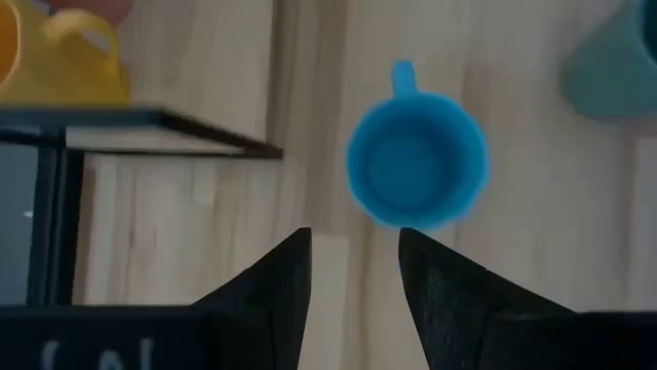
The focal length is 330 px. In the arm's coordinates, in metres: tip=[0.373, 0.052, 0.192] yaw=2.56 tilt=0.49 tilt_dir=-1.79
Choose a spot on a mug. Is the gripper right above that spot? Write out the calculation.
Mug: at (416, 147)
Going straight down, the gripper lands at: (383, 232)
Error right in the image ≈ 0.030 m
Error up in the image ≈ 0.074 m
Image right, in the arm's axes = (cos(yaw), sin(yaw)) = (cos(2.56), sin(2.56)) = (-0.836, 0.549)
Image up, in the arm's axes = (-sin(yaw), cos(yaw)) = (-0.549, -0.836)
Move = error right × image right + error up × image up = 0.030 × (-0.836, 0.549) + 0.074 × (-0.549, -0.836) = (-0.066, -0.045) m
Target = tip + move = (0.373, 0.052) + (-0.066, -0.045) = (0.307, 0.007) m
Distance to move = √((-0.066)² + (-0.045)²) = 0.080 m
Lined up (within 0.02 m)? 0.080 ≥ 0.02, so no
